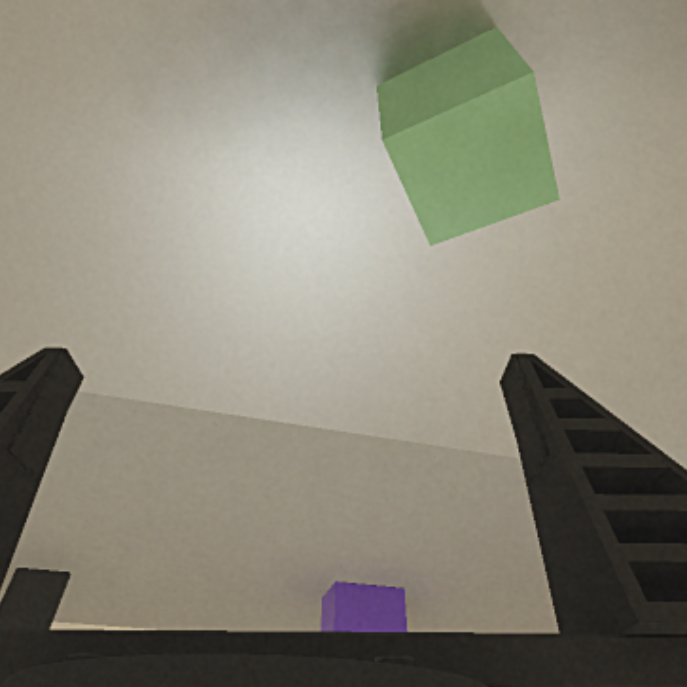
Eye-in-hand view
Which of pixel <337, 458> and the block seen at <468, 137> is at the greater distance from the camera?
pixel <337, 458>
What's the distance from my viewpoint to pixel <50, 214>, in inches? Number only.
6
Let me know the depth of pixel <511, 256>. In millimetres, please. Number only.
169
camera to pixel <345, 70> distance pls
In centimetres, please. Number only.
12
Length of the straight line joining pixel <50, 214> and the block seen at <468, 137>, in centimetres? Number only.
14
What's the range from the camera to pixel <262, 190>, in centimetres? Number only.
15
